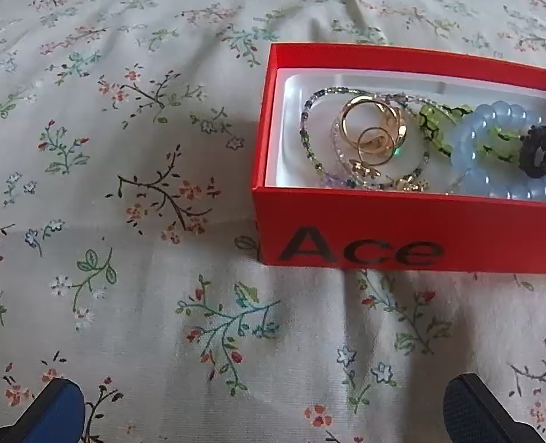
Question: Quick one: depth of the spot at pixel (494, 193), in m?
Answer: That's 0.154 m.

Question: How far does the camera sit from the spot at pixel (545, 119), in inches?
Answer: Looks like 7.1 in.

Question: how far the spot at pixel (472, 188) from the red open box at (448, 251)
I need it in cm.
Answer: I get 2.9 cm.

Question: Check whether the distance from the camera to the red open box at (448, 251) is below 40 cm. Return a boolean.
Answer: true

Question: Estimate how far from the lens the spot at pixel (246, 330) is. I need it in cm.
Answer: The depth is 17.7 cm.

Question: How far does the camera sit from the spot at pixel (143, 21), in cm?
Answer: Depth: 32.0 cm.

